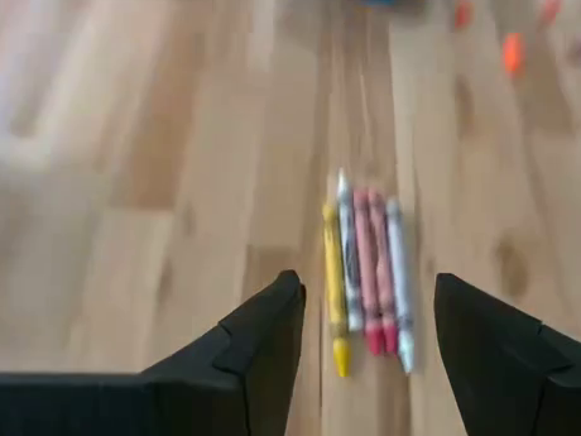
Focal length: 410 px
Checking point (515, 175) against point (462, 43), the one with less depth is point (515, 175).
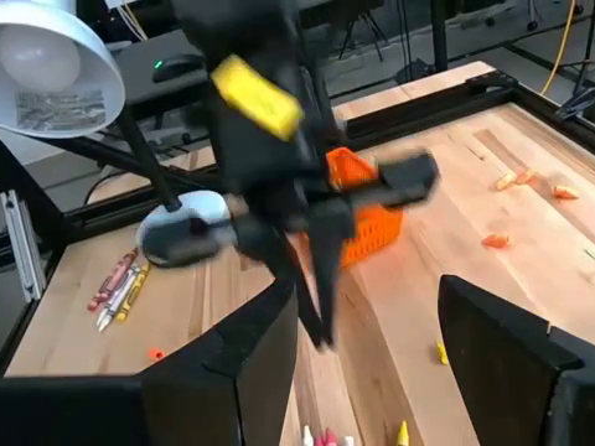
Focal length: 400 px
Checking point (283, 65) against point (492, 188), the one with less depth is point (283, 65).
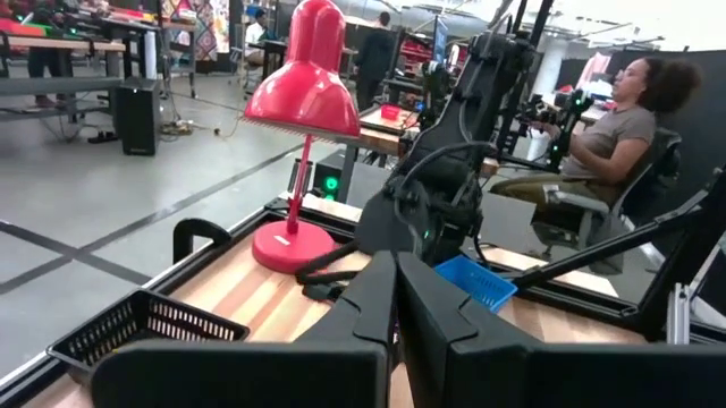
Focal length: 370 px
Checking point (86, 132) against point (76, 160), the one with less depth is point (76, 160).
